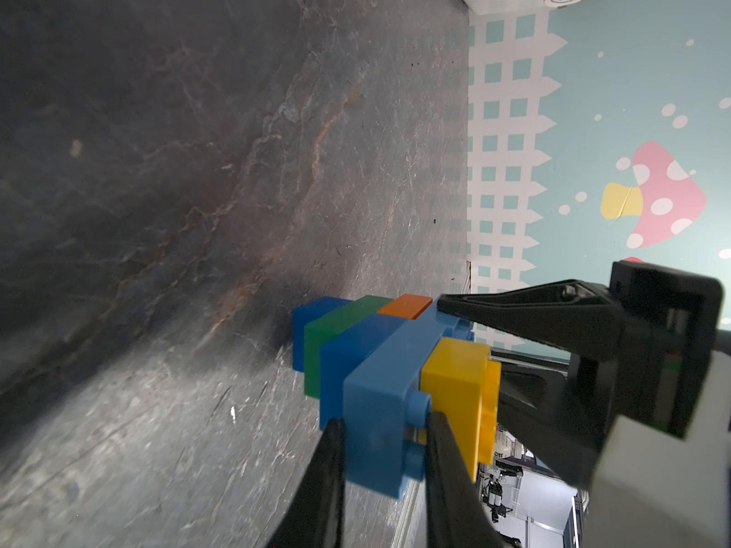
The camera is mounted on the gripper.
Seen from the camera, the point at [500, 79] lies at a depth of 0.554 metres.
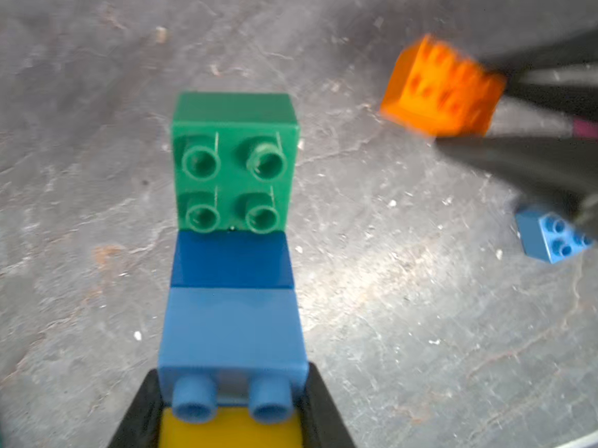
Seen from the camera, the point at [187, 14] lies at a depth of 0.201 metres.
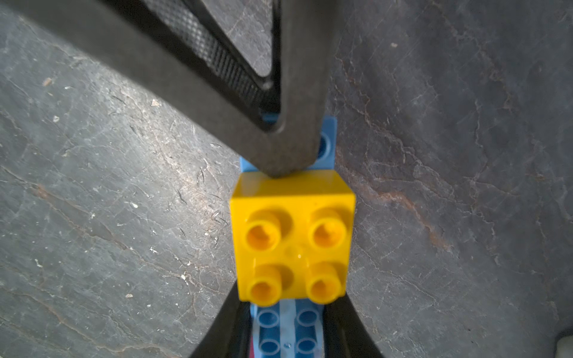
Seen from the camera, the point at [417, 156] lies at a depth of 0.150 metres.
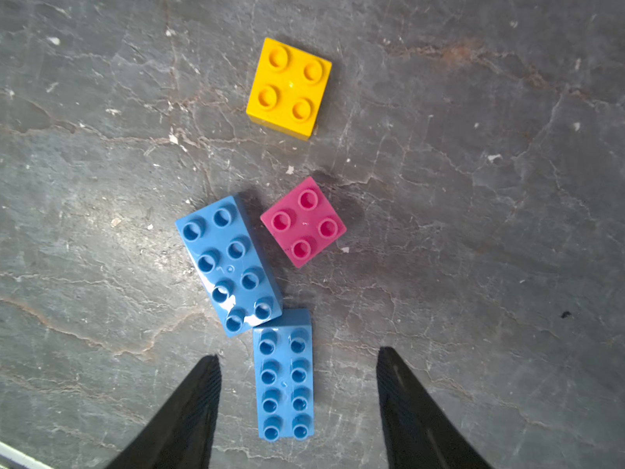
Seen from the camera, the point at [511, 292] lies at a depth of 0.171 metres.
